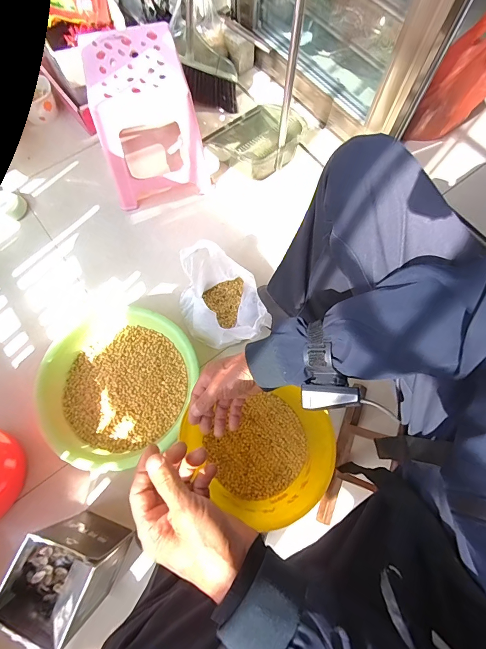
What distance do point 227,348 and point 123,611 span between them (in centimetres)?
56.3

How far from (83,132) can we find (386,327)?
113.0cm

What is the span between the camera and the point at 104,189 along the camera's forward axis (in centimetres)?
98.5

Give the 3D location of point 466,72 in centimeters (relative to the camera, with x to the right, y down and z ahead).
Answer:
(57.3, -64.3, 86.4)

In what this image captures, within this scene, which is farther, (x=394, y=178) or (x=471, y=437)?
(x=394, y=178)

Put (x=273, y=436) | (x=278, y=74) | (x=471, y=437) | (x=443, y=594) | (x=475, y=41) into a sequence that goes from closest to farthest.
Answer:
(x=471, y=437) < (x=443, y=594) < (x=273, y=436) < (x=475, y=41) < (x=278, y=74)

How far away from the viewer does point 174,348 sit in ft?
2.580

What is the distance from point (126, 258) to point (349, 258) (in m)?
0.665

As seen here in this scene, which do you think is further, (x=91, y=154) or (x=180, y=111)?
(x=91, y=154)

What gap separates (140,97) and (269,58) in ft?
1.836

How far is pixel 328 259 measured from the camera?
0.533 metres

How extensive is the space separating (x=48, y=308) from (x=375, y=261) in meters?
0.795

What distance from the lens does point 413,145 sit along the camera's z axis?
107.6 cm

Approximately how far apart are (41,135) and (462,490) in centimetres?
130.9

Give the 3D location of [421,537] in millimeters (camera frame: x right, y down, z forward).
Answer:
(187, 223, 355)

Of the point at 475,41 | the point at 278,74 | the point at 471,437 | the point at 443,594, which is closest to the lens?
the point at 471,437

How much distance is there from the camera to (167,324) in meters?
0.758

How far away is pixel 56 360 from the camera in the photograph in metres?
0.731

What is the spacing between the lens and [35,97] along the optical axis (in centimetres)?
104.0

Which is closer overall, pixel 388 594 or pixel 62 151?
pixel 388 594

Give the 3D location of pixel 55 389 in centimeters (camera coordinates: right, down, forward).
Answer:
(-40.8, 14.1, 73.4)

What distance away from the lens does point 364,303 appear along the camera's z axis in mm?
368

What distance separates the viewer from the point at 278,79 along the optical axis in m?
1.098
